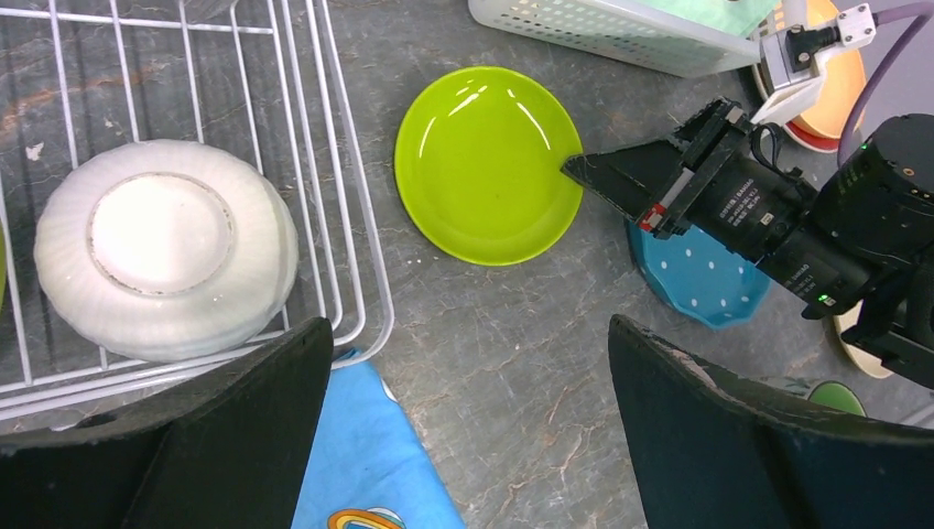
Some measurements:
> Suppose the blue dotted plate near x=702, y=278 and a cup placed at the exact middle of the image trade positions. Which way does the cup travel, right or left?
right
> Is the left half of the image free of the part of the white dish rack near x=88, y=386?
no
